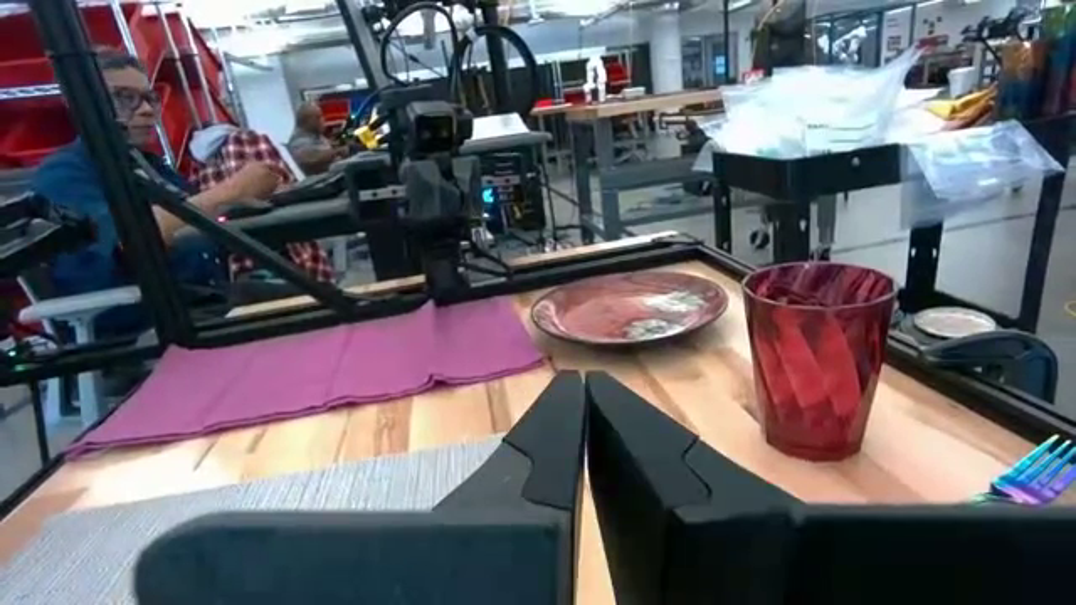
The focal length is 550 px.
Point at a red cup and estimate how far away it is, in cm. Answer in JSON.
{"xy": [838, 311], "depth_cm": 32.2}
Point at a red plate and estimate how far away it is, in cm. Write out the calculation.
Position in the image: (632, 308)
Edge pixels: (532, 318), (727, 299)
Apparent size = √((727 − 532)² + (318 − 299)²) = 196 px
True size ≈ 20.8 cm
Depth = focal length × true size ÷ apparent size = 550 × 20.8 ÷ 196 = 58.4 cm
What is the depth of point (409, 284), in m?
0.816
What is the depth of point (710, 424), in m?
0.407
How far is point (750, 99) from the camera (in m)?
1.003
